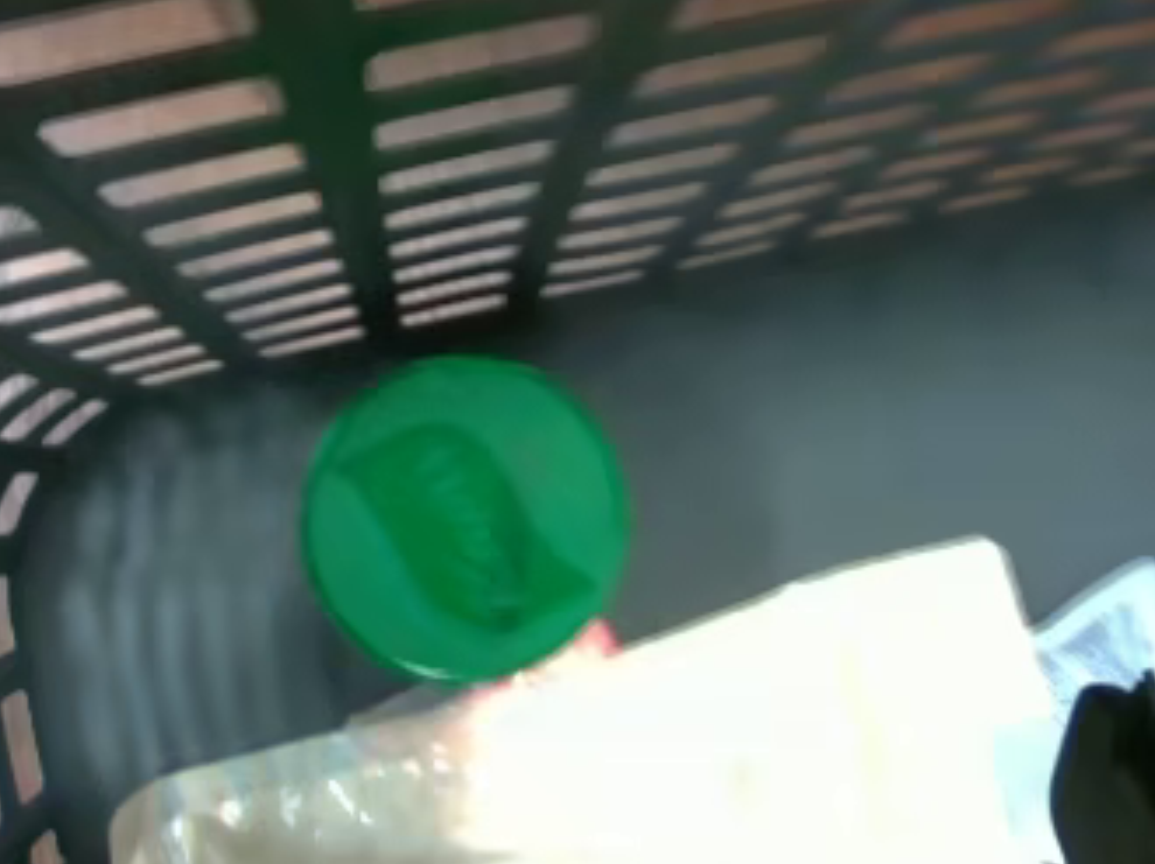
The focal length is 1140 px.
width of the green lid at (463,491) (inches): 2.4
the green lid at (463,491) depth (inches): 8.8
